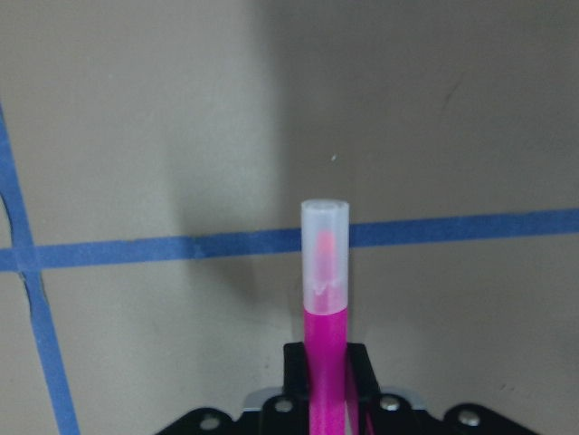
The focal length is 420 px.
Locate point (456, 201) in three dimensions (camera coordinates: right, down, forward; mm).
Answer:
(65, -7, 165)

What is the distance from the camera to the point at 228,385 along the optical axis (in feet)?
0.613

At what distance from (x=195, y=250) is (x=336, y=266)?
2.44 inches

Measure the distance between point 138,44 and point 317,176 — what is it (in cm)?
8.1

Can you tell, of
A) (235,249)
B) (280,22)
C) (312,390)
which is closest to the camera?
(312,390)

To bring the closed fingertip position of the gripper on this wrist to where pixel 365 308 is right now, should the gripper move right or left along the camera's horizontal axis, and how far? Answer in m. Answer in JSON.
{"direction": "right", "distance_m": 0.019}

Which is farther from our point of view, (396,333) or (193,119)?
(396,333)

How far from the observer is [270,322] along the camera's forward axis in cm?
17.9

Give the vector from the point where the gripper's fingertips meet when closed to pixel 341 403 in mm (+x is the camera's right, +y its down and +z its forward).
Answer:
(1, -7, -46)

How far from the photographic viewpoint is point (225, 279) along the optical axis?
174 mm

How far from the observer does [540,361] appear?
0.182 metres

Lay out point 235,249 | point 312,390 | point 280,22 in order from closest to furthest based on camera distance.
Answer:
point 312,390 < point 280,22 < point 235,249

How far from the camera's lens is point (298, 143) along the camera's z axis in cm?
16.0

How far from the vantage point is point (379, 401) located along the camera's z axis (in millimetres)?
113

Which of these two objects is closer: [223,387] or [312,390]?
[312,390]

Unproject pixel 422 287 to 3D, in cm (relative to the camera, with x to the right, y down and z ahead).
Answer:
(5.4, 2.8, 17.4)

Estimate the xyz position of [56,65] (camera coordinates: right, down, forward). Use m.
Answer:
(-0.087, -0.056, 0.154)

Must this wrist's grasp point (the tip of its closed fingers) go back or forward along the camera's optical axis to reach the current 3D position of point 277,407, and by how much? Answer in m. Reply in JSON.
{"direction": "back", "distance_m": 0.047}

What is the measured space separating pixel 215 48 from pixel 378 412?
0.130 metres

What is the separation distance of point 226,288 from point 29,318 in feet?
0.285

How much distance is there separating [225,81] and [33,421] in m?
0.177

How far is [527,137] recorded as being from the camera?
158 millimetres

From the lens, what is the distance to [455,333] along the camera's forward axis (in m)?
0.179

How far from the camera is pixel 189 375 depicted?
0.610 feet

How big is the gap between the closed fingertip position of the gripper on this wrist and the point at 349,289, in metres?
0.034

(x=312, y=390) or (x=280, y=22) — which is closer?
(x=312, y=390)

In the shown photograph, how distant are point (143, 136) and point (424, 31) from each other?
110 mm
